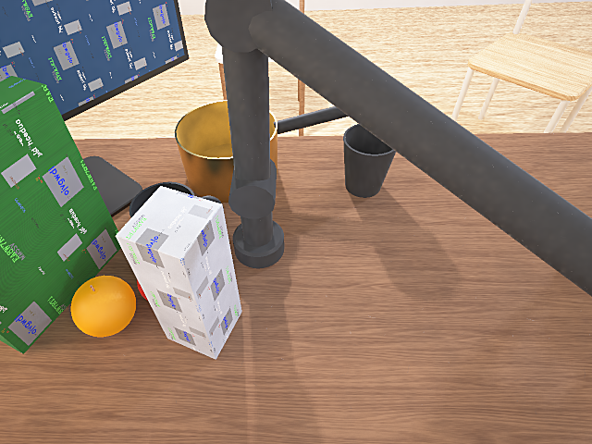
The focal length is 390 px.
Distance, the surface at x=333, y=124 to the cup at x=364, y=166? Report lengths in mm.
around 1686 millimetres
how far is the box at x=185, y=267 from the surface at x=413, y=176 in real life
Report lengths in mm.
around 491 millimetres
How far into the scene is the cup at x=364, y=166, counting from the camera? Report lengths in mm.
around 606 millimetres
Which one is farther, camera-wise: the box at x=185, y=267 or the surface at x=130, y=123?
the surface at x=130, y=123
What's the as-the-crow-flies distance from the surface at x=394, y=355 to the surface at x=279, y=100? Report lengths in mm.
around 2130 millimetres
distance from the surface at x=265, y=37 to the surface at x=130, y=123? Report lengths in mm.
around 2179 millimetres
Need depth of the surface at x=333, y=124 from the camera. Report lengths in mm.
around 2224 millimetres
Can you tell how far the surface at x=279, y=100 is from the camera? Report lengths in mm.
around 2399 millimetres
